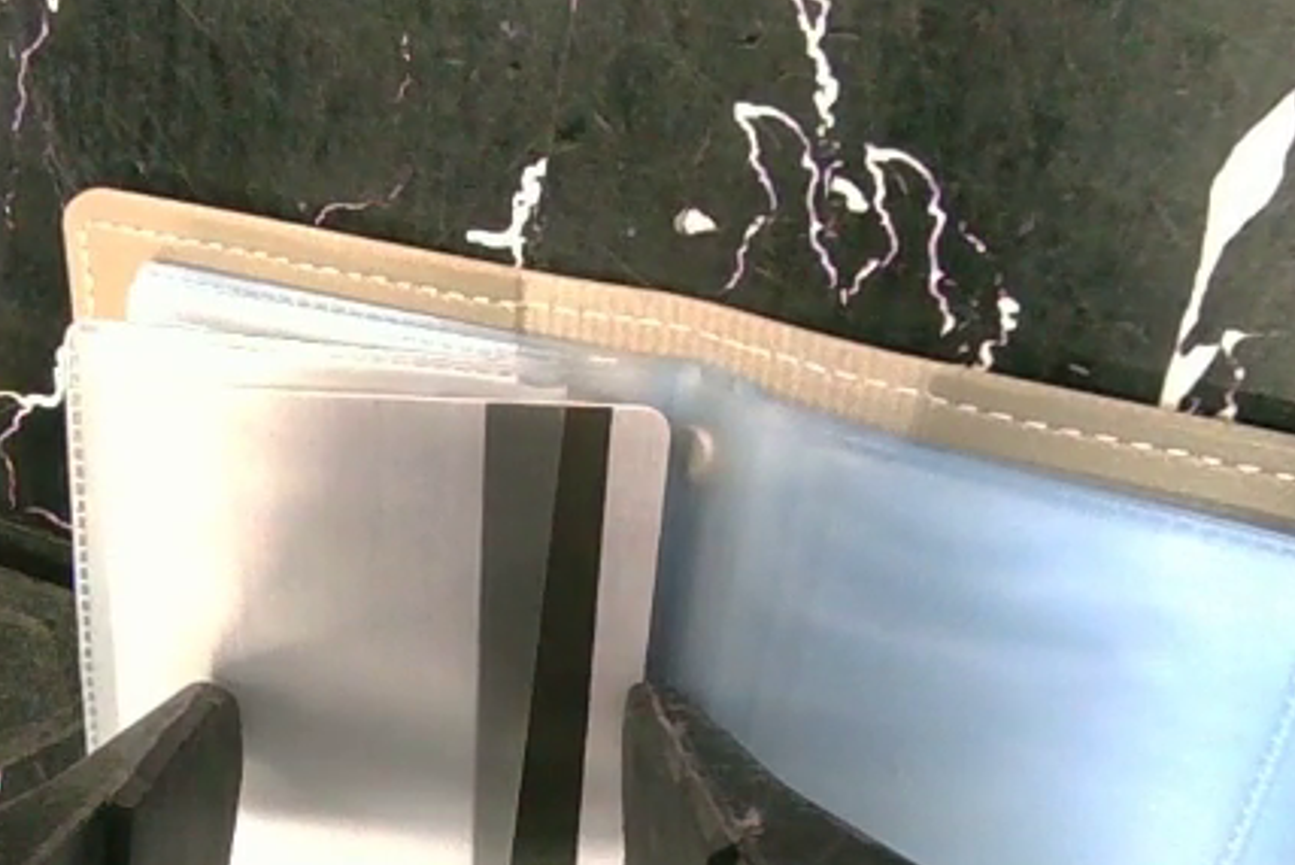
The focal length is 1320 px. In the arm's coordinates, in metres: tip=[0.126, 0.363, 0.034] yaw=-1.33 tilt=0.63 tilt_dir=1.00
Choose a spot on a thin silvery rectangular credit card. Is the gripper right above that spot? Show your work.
Thin silvery rectangular credit card: at (368, 553)
Spot straight below the gripper: (473, 663)
Gap right in the picture ≈ -0.013 m
Gap up in the picture ≈ 0.013 m
Picture right, in the arm's axes = (cos(yaw), sin(yaw)) = (cos(-1.33), sin(-1.33)) = (0.238, -0.971)
Picture up, in the arm's axes = (-sin(yaw), cos(yaw)) = (0.971, 0.238)
Move = gap right · picture right + gap up · picture up = -0.013 · (0.238, -0.971) + 0.013 · (0.971, 0.238) = (0.010, 0.016) m
New position = tip + move = (0.126, 0.363) + (0.010, 0.016) = (0.136, 0.379) m
Distance to move = √(0.010² + 0.016²) = 0.019 m
Lined up (within 0.02 m)? 0.019 < 0.02, so yes
